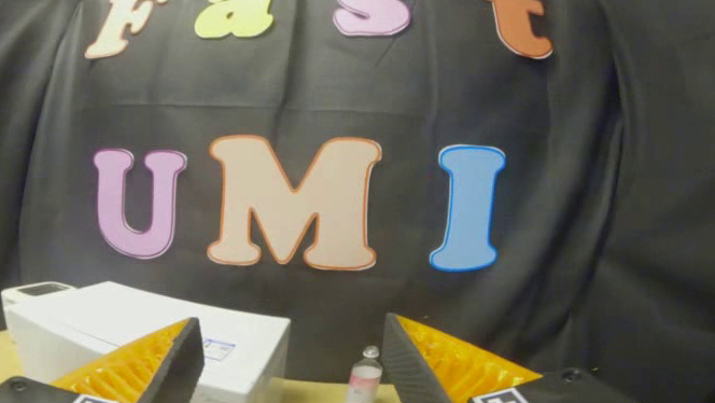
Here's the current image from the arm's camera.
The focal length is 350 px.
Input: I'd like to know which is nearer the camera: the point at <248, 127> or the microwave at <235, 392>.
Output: The microwave at <235, 392>, by the look of it.
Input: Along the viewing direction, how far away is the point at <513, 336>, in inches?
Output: 29.9 inches.
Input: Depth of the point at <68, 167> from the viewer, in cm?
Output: About 68.8 centimetres.
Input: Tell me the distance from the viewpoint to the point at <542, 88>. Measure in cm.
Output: Close to 72.4 centimetres.
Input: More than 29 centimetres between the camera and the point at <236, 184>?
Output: Yep
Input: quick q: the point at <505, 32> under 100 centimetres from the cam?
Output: Yep
